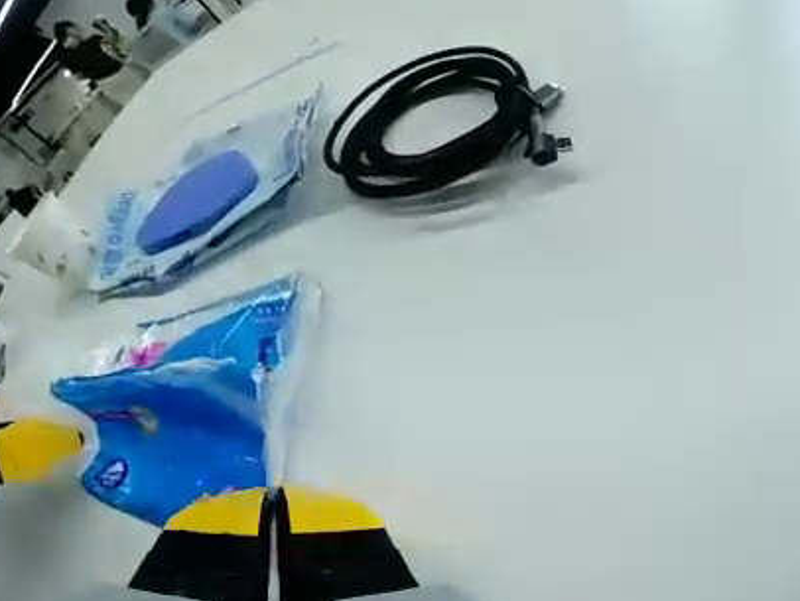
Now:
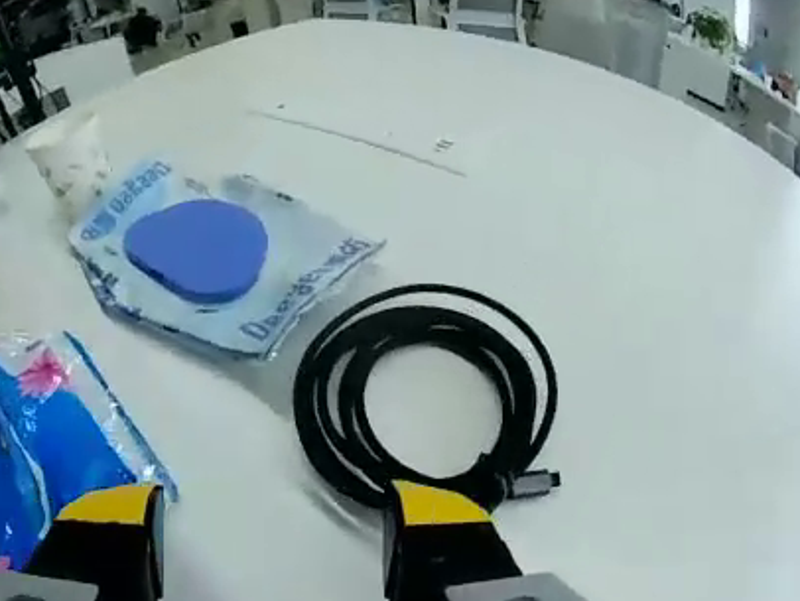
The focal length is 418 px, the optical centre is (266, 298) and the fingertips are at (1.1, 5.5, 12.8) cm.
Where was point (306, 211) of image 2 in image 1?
[254, 121]
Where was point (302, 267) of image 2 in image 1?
[280, 140]
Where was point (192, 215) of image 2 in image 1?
[177, 190]
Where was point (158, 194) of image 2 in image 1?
[140, 208]
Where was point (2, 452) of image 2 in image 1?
[153, 436]
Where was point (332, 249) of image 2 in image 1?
[292, 119]
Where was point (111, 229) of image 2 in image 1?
[121, 256]
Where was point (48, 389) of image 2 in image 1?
[153, 361]
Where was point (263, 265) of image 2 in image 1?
[252, 162]
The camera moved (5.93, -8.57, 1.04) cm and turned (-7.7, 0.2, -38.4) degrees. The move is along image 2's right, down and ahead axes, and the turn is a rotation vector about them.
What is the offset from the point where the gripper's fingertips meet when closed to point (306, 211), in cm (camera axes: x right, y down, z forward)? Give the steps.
Match in image 1: (254, 121)
Lens distortion: too large to triangulate
Depth: about 25.3 cm
Right of the camera: about 2.5 cm
Down from the camera: about -5.4 cm
Offset = (right, down, depth) - fingertips = (2.5, -5.4, 25.3) - (1.1, 5.5, 12.8) = (1.4, -10.9, 12.5) cm
Would closing now pinch that exact spot? no
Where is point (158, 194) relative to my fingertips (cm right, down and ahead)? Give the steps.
Match in image 1: (140, 208)
Lens distortion: small
Without the rotation = (140, 208) rotated by (7.7, -0.2, 38.4) degrees = (238, 87)
Disparity in y = 87 - 194 = -107 px
Pixels from centre = 87 - 298 = -211 px
Depth = (focal length * move down - pixels from centre * move ahead) / disparity = (418 * (-8.57) - (-211) * 1.04) / (-107) = (-3582.26 - (-219.44)) / (-107) = -3362.82 / (-107) = 31.4 cm
Right of the camera: about -8.5 cm
Down from the camera: about -8.3 cm
Offset = (right, down, depth) - fingertips = (-8.5, -8.3, 31.4) - (1.1, 5.5, 12.8) = (-9.6, -13.8, 18.6) cm
Would closing now pinch that exact spot? no
